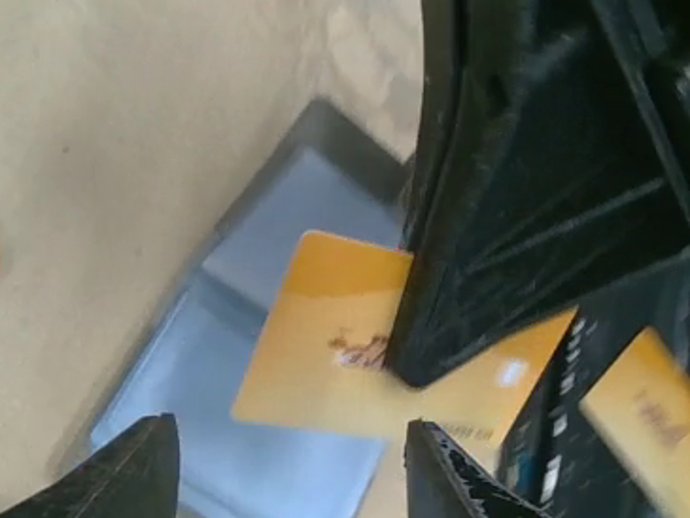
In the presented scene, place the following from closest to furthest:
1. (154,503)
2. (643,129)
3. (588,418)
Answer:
(154,503)
(643,129)
(588,418)

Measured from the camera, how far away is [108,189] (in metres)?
0.28

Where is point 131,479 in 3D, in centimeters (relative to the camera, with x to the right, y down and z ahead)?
(-2.9, 3.0, 10.8)

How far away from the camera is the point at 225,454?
0.881 feet

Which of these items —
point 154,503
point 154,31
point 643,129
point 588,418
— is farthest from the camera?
point 588,418

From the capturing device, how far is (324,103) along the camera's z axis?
0.991 ft

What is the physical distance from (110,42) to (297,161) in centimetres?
8.3

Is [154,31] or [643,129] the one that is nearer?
[643,129]

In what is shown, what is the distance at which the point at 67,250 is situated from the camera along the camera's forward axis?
269 mm

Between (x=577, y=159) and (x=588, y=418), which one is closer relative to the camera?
(x=577, y=159)

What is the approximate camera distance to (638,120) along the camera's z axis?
0.564ft

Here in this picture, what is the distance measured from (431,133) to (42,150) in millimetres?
142

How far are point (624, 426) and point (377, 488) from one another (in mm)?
128

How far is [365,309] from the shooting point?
0.673ft

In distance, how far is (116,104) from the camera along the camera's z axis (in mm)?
288

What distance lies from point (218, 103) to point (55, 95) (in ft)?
0.19

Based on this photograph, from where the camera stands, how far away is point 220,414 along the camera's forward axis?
0.888 ft

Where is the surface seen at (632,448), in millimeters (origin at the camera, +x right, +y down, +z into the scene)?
(129, 85, 361)

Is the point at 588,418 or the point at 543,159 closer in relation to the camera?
the point at 543,159

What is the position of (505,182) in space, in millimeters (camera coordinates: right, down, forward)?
(36, -17, 182)

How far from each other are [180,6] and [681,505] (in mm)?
305

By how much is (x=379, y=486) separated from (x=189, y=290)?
104 millimetres

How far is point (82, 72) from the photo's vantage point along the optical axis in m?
0.28
